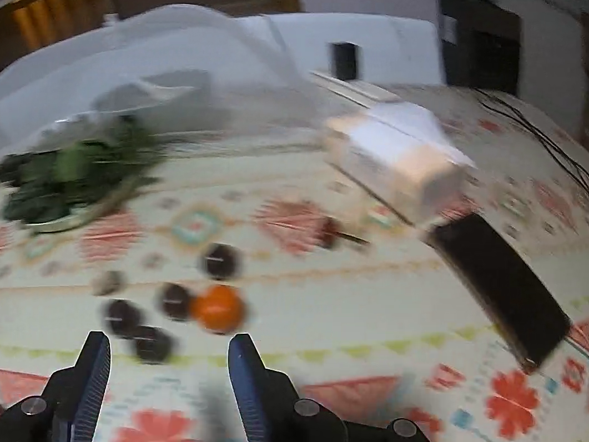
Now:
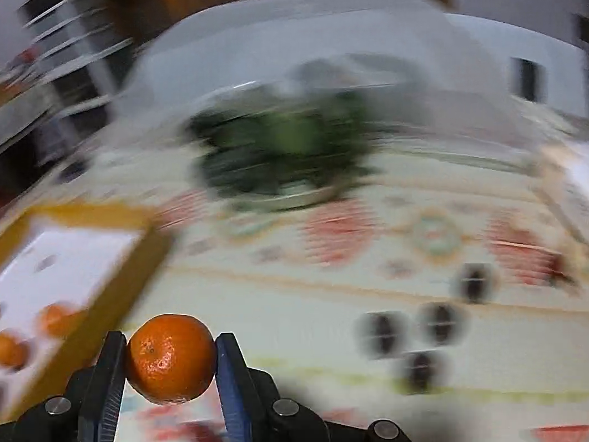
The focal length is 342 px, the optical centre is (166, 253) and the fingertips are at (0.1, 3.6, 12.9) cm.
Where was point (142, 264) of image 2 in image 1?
out of view
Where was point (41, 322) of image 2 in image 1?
out of view
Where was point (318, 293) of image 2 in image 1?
[84, 292]
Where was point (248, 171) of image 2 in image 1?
[34, 203]
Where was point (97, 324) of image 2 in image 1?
out of view
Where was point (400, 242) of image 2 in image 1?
[160, 239]
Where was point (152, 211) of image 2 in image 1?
out of view
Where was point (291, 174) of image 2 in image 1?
[76, 197]
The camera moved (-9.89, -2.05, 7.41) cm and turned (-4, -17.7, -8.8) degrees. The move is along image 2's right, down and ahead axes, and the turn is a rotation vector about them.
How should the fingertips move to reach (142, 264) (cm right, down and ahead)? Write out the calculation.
Match in image 1: out of view, so can't triangulate
Depth ~ 30.3 cm
Right of the camera = (x - centre x) * depth / focal length = (142 - 166) * 30.3 / 342 = -2.1 cm
Down from the camera = (y - centre y) * depth / focal length = (264 - 253) * 30.3 / 342 = 1.0 cm
From the fingertips = (right, down, depth) - fingertips = (-2.1, 1.0, 30.3) - (0.1, 3.6, 12.9) = (-2.2, -2.6, 17.4) cm
Would closing now pinch that exact spot? no
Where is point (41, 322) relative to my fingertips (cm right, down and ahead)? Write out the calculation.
Match in image 1: out of view, so can't triangulate
Depth ~ 28.4 cm
Right of the camera ~ -11.1 cm
Down from the camera ~ 6.1 cm
From the fingertips = (right, down, depth) - fingertips = (-11.1, 6.1, 28.4) - (0.1, 3.6, 12.9) = (-11.2, 2.5, 15.5) cm
Would closing now pinch that exact spot? no
